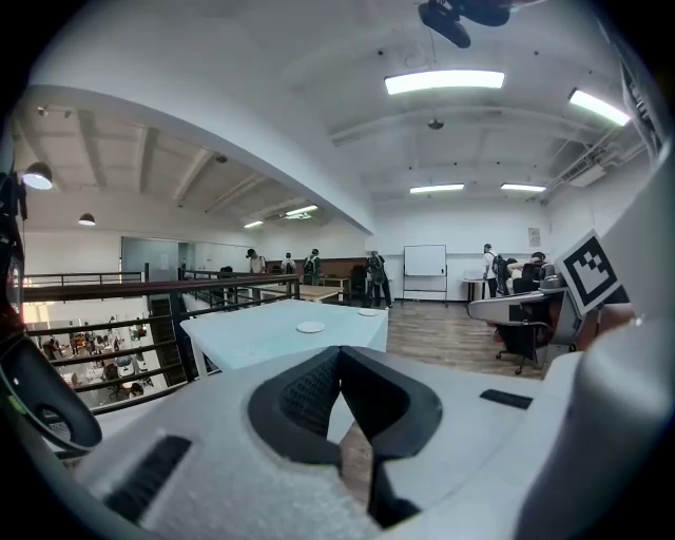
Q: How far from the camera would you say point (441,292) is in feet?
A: 13.3
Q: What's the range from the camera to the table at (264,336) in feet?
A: 2.3
